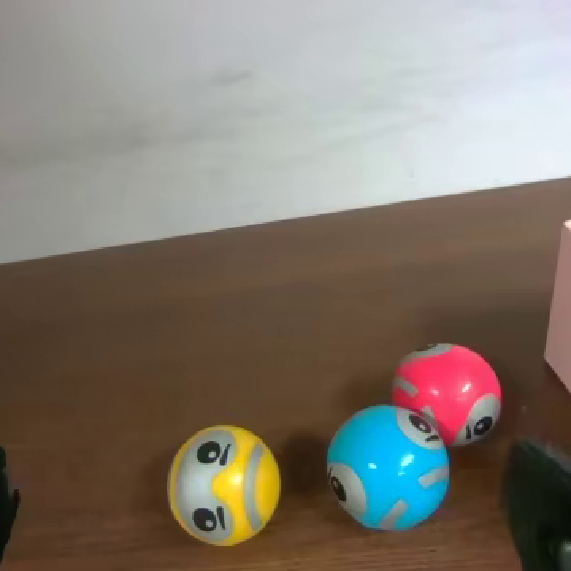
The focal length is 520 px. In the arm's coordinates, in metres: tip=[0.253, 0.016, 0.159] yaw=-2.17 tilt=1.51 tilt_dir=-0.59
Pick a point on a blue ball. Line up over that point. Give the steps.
Blue ball: pixel (386, 468)
Going straight down, the gripper lands: below the image
Error right in the image: about 0.037 m
Error up in the image: about 0.096 m
Image right, in the arm's axes = (cos(yaw), sin(yaw)) = (cos(-2.17), sin(-2.17)) = (-0.564, -0.826)
Image up, in the arm's axes = (-sin(yaw), cos(yaw)) = (0.826, -0.564)
Move = error right * image right + error up * image up = 0.037 * (-0.564, -0.826) + 0.096 * (0.826, -0.564) = (0.058, -0.085) m
Goal = tip + move = (0.253, 0.016) + (0.058, -0.085) = (0.311, -0.069) m
Distance to move = sqrt(0.058^2 + (-0.085)^2) = 0.103 m
Lined up already (within 0.02 m)? 0.103 >= 0.02, so no
